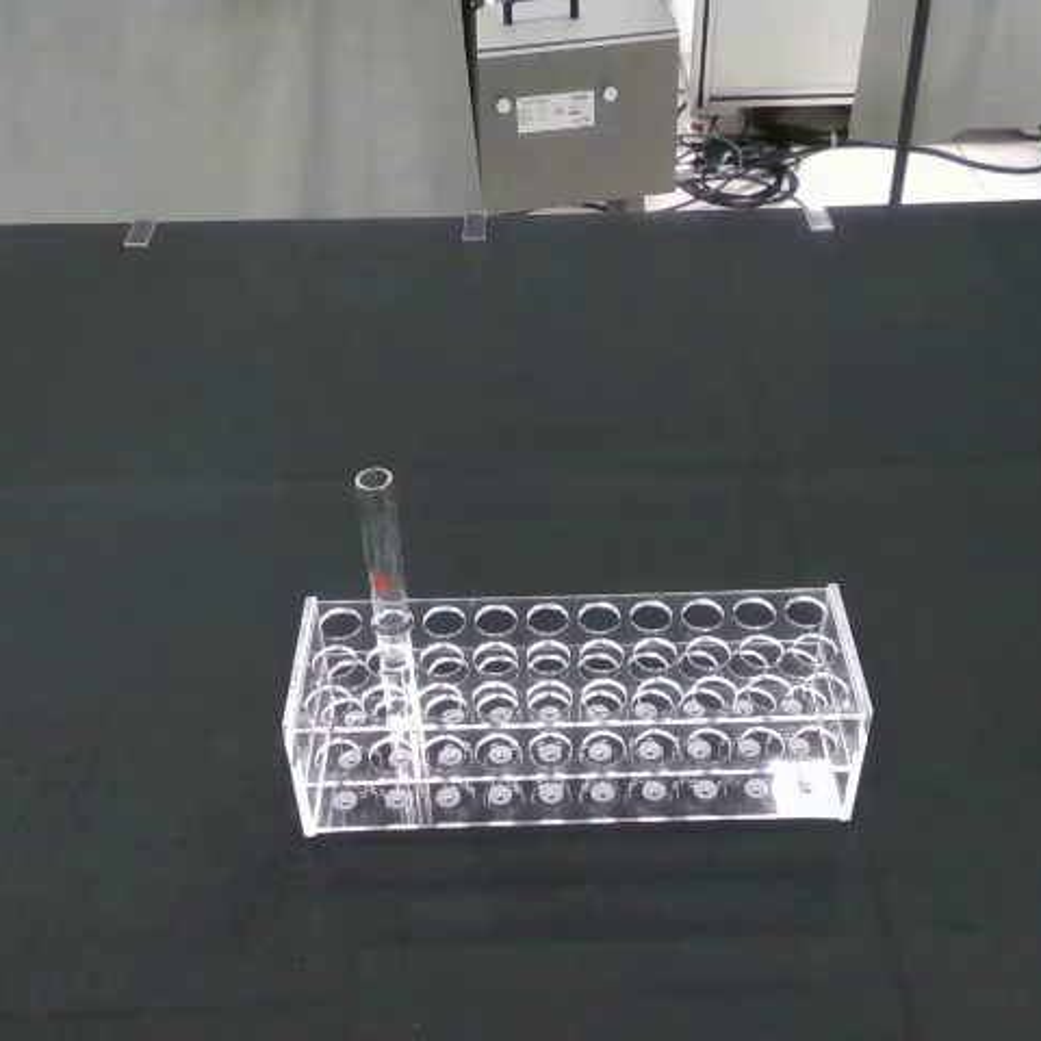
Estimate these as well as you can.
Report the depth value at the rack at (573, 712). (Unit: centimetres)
Around 60.4 centimetres.
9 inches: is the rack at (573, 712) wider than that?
no
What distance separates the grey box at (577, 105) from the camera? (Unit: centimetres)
Close to 193.4 centimetres.
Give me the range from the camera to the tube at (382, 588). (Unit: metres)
It's 0.587 metres away.
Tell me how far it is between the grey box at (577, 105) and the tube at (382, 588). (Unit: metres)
1.494 metres
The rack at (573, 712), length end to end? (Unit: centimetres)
25.0 centimetres end to end.
